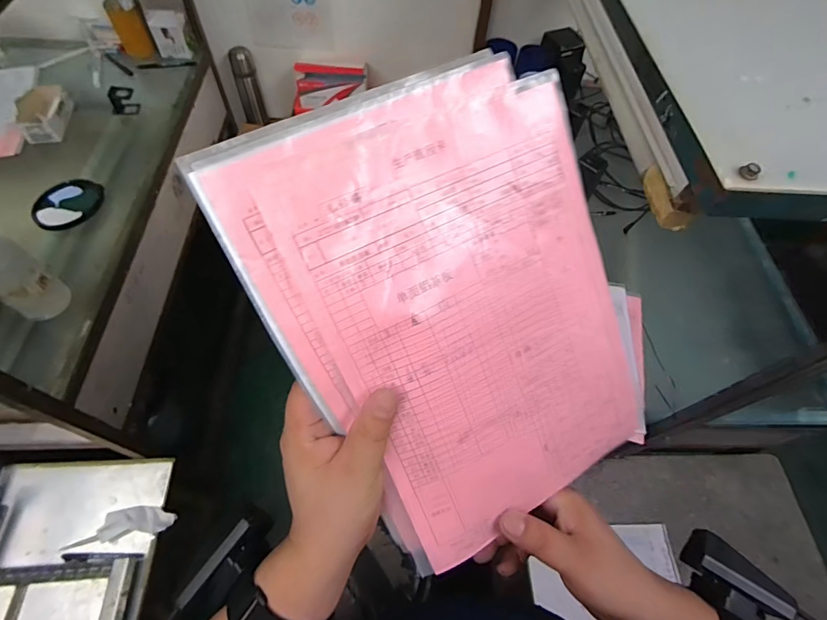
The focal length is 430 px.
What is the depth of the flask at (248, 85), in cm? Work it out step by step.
Edge pixels: (237, 46), (258, 125)
Actual size ≈ 22.9 cm
Size in the image = √((258 - 237)² + (125 - 46)²) = 82 px
Distance = focal length × actual size / size in the image = 430 × 22.9 / 82 = 120.1 cm
